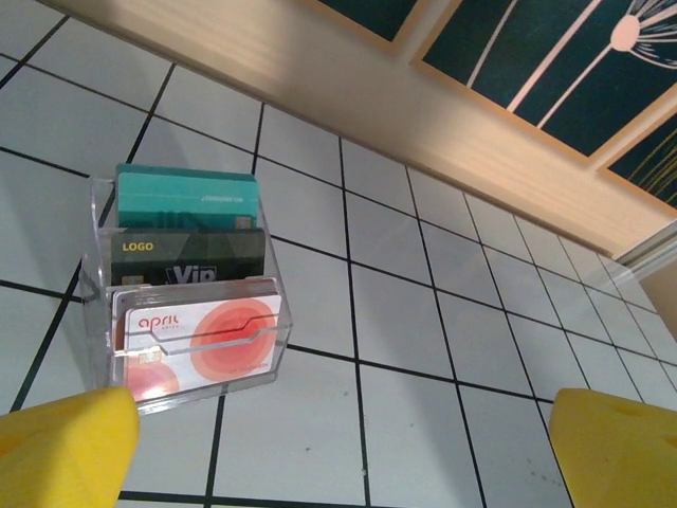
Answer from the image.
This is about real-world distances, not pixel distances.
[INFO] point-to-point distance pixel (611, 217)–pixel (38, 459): 828 millimetres
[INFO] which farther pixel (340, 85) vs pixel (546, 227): Pixel (546, 227)
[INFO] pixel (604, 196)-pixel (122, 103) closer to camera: Pixel (122, 103)
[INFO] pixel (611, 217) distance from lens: 706 millimetres
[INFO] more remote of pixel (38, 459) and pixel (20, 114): Pixel (20, 114)
